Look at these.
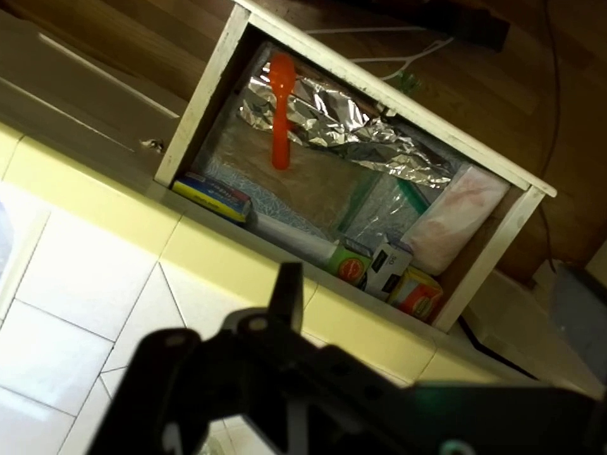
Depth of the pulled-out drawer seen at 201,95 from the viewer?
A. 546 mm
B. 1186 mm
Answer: A.
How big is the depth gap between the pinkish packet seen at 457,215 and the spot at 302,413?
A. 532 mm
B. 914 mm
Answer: A.
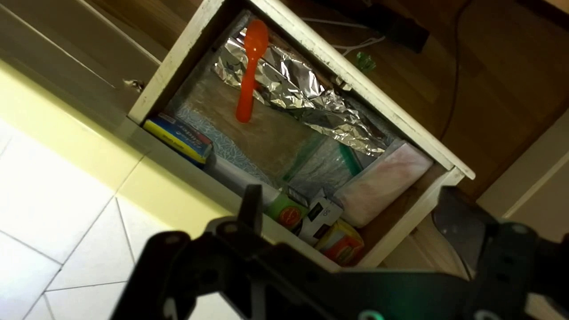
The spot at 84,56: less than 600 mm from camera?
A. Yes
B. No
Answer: A.
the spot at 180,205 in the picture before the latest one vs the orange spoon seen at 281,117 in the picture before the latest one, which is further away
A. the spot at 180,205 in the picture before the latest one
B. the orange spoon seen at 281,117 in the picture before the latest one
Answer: B.
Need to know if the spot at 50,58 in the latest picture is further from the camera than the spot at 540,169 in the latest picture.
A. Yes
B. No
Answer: B.
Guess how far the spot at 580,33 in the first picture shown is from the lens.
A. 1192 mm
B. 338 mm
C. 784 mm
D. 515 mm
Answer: A.
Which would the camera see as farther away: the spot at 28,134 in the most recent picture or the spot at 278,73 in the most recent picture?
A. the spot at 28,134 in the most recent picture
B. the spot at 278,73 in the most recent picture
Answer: B.
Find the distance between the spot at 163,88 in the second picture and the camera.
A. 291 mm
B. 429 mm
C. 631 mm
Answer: B.
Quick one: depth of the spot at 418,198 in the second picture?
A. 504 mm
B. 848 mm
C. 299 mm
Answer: A.
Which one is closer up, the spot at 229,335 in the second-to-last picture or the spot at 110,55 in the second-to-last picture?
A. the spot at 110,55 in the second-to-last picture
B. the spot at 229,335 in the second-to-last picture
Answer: B.
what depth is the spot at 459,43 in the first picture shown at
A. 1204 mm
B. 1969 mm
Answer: A.
